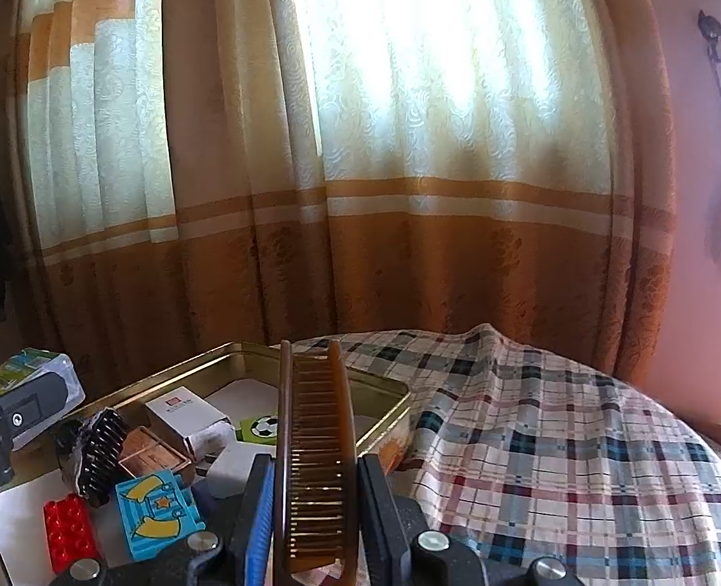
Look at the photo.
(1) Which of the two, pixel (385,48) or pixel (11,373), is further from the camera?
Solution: pixel (385,48)
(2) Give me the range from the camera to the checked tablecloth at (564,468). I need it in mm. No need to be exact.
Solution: 237 mm
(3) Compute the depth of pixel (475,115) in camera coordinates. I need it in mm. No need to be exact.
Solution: 639 mm
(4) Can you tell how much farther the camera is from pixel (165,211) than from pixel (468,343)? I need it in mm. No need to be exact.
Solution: 419 mm
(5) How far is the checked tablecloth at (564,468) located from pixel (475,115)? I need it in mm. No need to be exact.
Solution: 600 mm
